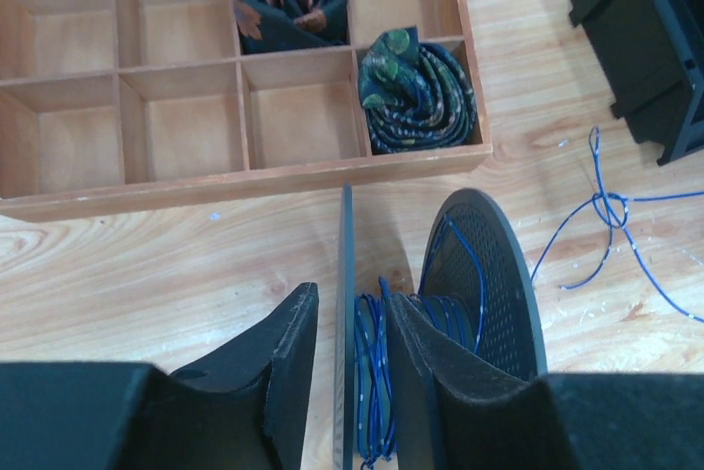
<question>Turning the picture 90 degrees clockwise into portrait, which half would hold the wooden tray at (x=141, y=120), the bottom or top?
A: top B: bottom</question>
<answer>A</answer>
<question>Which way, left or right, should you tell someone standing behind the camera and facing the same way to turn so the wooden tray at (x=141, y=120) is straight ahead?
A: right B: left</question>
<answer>B</answer>
